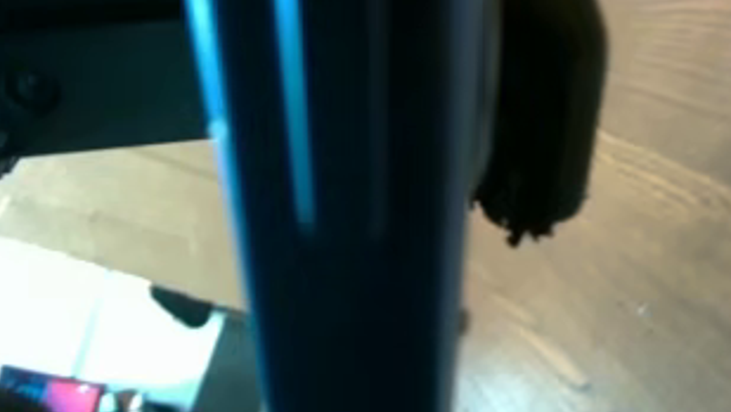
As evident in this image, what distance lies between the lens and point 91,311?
3.96m

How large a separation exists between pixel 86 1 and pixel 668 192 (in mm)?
480

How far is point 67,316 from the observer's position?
3.92 metres

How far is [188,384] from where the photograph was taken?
404.2 centimetres

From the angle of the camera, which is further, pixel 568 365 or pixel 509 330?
pixel 509 330

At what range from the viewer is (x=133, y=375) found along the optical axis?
3.97 meters

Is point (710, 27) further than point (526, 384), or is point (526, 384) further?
point (526, 384)

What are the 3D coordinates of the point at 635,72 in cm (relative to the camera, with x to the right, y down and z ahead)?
(21.6, -10.6, 61.3)

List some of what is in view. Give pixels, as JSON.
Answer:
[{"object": "phone", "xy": [337, 200]}]

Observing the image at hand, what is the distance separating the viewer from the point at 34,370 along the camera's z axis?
12.597 ft

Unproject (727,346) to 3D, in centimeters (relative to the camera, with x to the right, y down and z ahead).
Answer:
(21.1, 8.2, 43.1)

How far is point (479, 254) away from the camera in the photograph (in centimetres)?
77.5

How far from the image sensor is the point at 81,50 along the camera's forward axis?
0.12 meters

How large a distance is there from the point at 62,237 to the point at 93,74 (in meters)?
0.88

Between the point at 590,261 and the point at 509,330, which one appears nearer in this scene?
the point at 590,261

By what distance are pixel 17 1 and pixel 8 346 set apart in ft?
13.57

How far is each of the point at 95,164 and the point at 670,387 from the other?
2.308 feet

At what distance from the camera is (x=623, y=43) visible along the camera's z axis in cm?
64.2
